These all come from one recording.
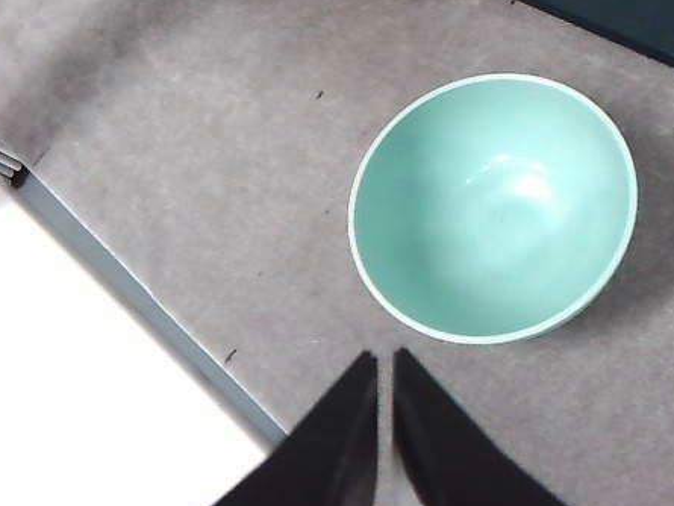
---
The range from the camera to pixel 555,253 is 31.1 centimetres.
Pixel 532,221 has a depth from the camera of 32.1 centimetres.
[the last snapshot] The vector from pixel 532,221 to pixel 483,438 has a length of 24.6 centimetres.
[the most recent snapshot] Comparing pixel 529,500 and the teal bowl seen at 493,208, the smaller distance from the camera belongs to pixel 529,500.
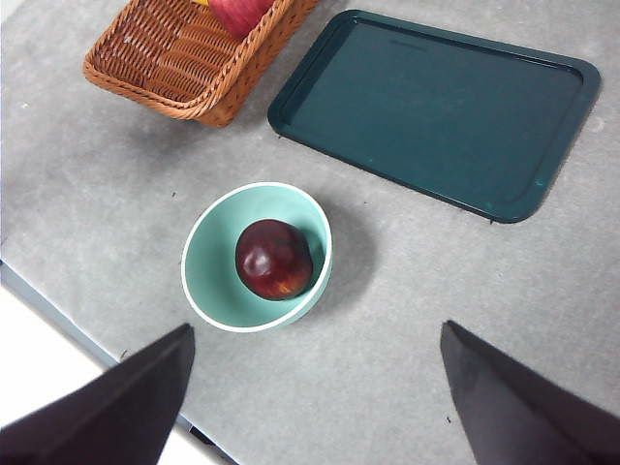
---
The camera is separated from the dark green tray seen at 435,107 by 39.6 centimetres.
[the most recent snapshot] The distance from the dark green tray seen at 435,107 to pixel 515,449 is 35.4 centimetres.
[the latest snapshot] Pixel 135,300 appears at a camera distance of 40.3 centimetres.
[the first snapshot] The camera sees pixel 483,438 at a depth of 9.0 centimetres.
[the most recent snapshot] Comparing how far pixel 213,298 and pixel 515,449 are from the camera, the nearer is pixel 515,449.
